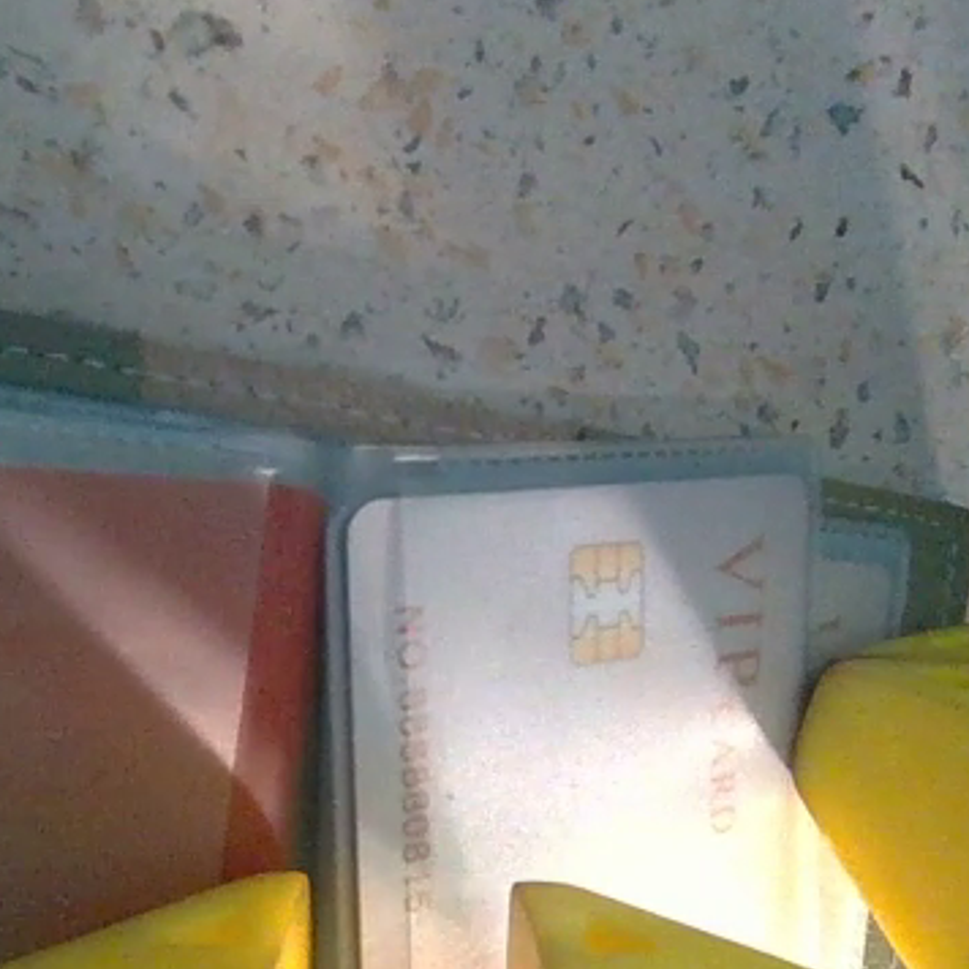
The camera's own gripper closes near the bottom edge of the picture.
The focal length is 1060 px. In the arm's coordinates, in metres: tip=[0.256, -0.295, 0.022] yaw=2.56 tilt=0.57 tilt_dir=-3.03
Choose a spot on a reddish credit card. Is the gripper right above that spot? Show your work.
Reddish credit card: pixel (42, 687)
Where the gripper would land: (404, 933)
Error right in the image ~ -0.030 m
Error up in the image ~ 0.026 m
Image right, in the arm's axes = (cos(yaw), sin(yaw)) = (cos(2.56), sin(2.56)) = (-0.836, 0.549)
Image up, in the arm's axes = (-sin(yaw), cos(yaw)) = (-0.549, -0.836)
Move = error right * image right + error up * image up = -0.030 * (-0.836, 0.549) + 0.026 * (-0.549, -0.836) = (0.011, -0.038) m
New position = tip + move = (0.256, -0.295) + (0.011, -0.038) = (0.267, -0.333) m
Length of the move = sqrt(0.011**2 + (-0.038)**2) = 0.040 m
Lined up (within 0.02 m)? 0.040 >= 0.02, so no
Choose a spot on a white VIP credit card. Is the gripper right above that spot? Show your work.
White VIP credit card: pixel (613, 687)
Where the gripper would land: (404, 933)
Error right in the image ~ 0.022 m
Error up in the image ~ 0.019 m
Image right, in the arm's axes = (cos(yaw), sin(yaw)) = (cos(2.56), sin(2.56)) = (-0.836, 0.549)
Image up, in the arm's axes = (-sin(yaw), cos(yaw)) = (-0.549, -0.836)
Move = error right * image right + error up * image up = 0.022 * (-0.836, 0.549) + 0.019 * (-0.549, -0.836) = (-0.029, -0.004) m
New position = tip + move = (0.256, -0.295) + (-0.029, -0.004) = (0.227, -0.299) m
Length of the move = sqrt((-0.029)**2 + (-0.004)**2) = 0.029 m
Lined up (within 0.02 m)? 0.029 >= 0.02, so no
